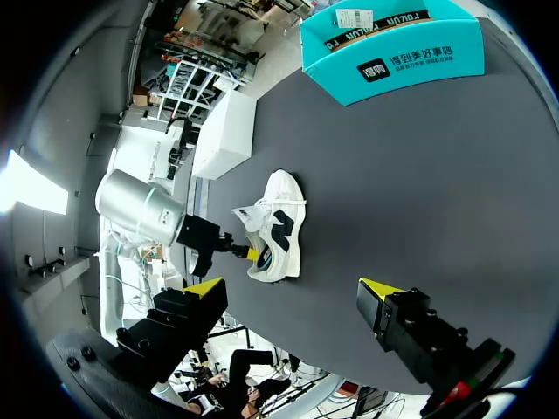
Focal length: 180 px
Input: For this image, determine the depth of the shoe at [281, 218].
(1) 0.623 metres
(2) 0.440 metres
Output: 2
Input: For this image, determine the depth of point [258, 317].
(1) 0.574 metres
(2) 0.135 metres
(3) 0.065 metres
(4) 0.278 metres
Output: 1
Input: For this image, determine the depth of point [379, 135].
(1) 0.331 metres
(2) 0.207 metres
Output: 1
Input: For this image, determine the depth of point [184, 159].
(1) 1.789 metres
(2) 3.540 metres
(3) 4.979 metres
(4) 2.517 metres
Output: 2
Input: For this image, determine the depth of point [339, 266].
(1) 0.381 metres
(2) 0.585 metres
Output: 1
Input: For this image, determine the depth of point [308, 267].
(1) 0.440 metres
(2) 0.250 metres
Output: 1
